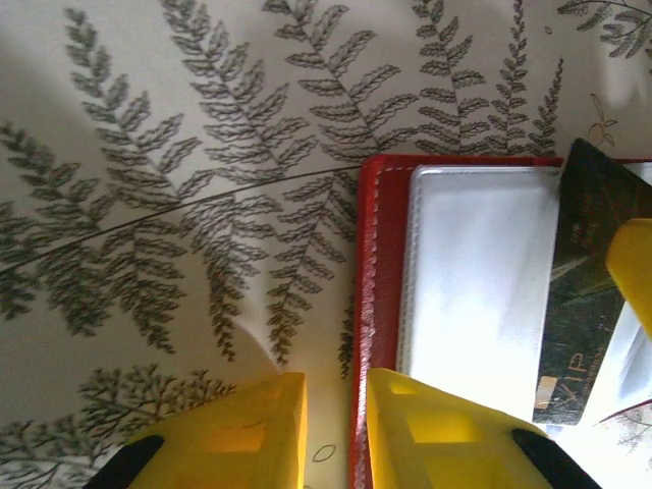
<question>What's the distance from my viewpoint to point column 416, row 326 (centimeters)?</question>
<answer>~9.7 cm</answer>
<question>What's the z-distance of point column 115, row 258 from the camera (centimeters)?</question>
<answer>~7.2 cm</answer>
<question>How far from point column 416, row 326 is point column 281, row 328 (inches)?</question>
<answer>~1.3 in</answer>
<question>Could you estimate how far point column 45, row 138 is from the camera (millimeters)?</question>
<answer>~64 mm</answer>
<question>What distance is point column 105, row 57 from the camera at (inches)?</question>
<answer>~2.6 in</answer>
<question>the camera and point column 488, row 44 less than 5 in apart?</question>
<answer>yep</answer>
